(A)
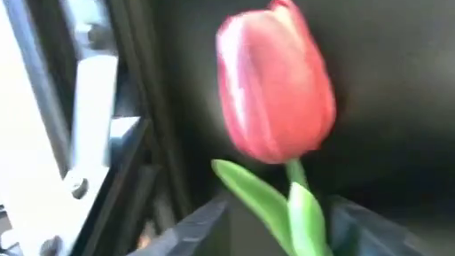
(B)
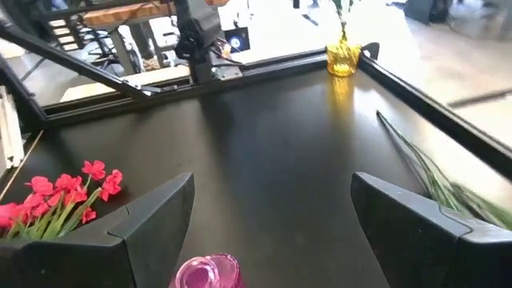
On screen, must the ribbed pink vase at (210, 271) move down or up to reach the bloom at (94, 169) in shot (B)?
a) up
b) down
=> a) up
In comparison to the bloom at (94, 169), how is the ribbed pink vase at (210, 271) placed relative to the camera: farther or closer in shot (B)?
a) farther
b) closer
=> b) closer
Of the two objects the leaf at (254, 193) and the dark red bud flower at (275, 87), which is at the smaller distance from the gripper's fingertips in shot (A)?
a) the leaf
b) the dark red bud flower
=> a) the leaf
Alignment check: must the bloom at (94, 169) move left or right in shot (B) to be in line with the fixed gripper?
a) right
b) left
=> a) right
